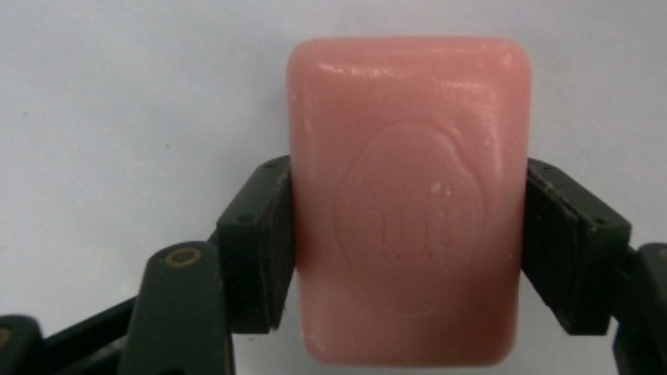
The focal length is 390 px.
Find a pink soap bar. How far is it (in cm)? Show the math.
Position in the image: (408, 106)
Opposite edges: (294, 201), (523, 201)
Size in the image = 523 - 294 = 229 px
Actual size ≈ 4.6 cm
Distance from the camera = focal length · actual size / size in the image = 390 · 4.6 / 229 = 7.8 cm
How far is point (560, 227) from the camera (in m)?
0.071
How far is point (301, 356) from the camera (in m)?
0.120
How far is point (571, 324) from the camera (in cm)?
7.0
